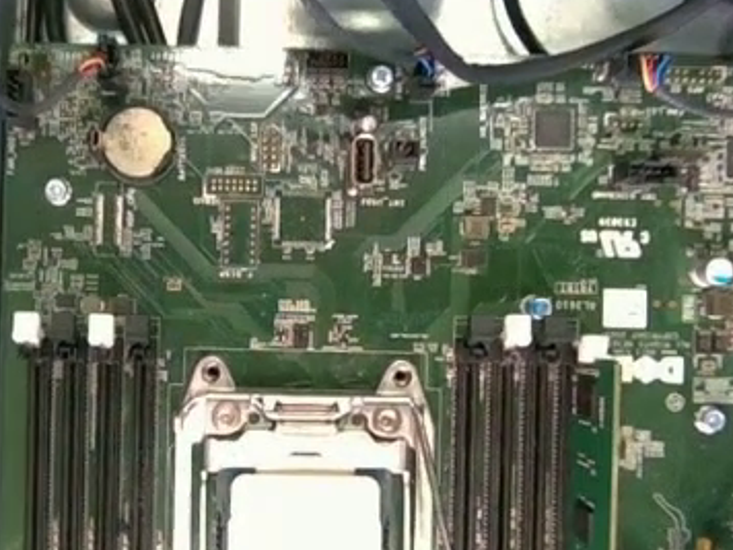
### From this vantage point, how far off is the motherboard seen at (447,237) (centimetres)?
Approx. 24.8 centimetres

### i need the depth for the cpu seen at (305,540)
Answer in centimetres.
Approx. 23.0 centimetres

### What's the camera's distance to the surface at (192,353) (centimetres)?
Approx. 23.7 centimetres

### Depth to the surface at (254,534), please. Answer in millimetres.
Approx. 228 millimetres

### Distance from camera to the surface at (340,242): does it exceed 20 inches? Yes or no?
No

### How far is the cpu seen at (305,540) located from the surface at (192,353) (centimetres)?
Approx. 6.3 centimetres

